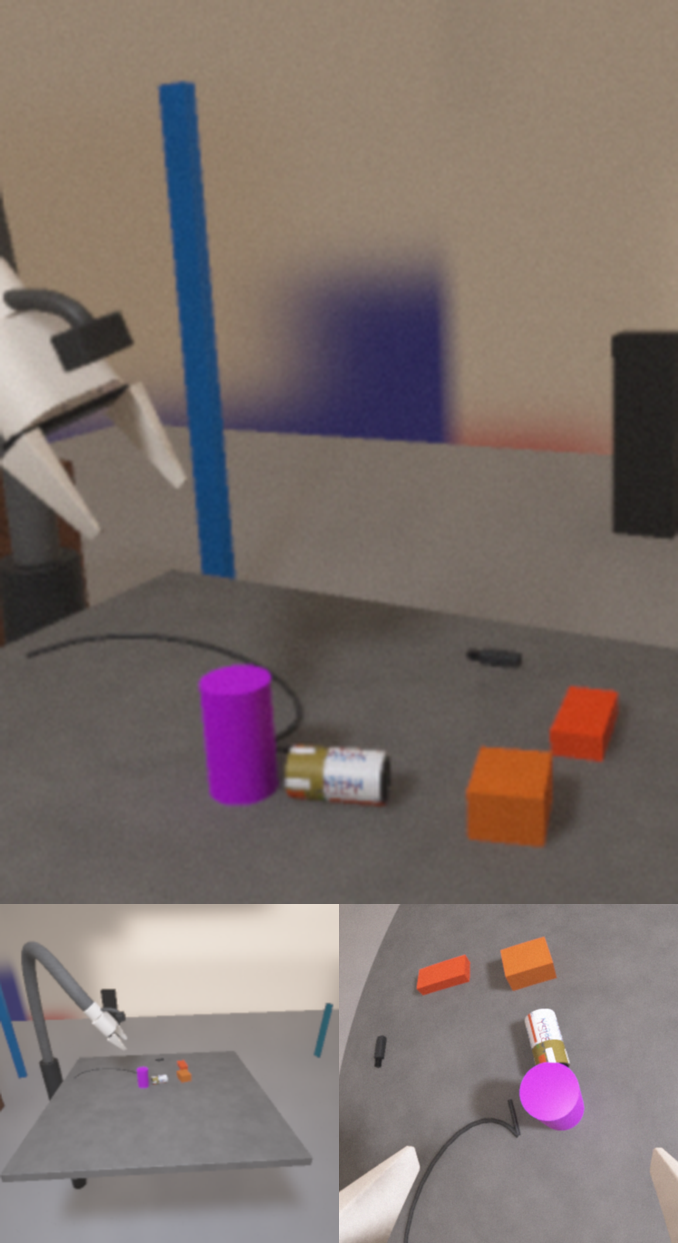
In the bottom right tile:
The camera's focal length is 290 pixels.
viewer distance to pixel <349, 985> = 180 cm
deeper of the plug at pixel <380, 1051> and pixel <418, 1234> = the plug at pixel <380, 1051>
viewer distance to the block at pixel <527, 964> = 31 cm
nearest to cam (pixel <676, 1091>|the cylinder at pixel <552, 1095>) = the cylinder at pixel <552, 1095>
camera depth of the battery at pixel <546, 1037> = 28 cm
